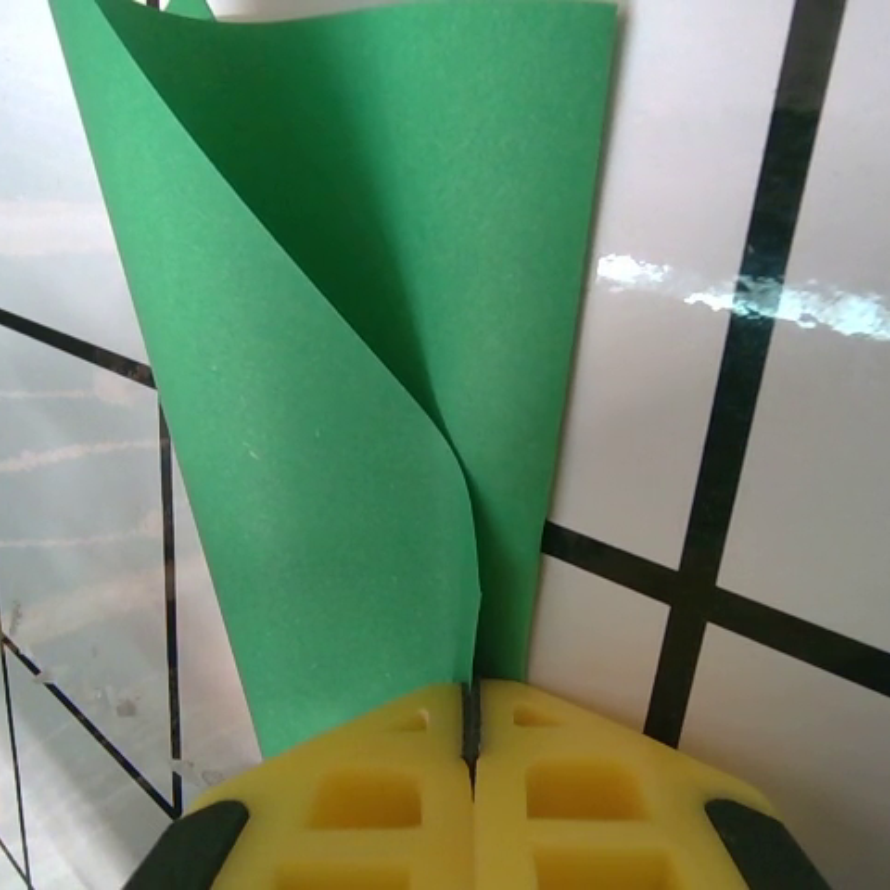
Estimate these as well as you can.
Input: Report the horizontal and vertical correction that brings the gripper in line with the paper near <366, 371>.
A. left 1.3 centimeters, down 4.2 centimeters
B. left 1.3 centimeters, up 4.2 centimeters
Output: B
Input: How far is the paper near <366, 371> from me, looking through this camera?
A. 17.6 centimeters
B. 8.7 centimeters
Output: B
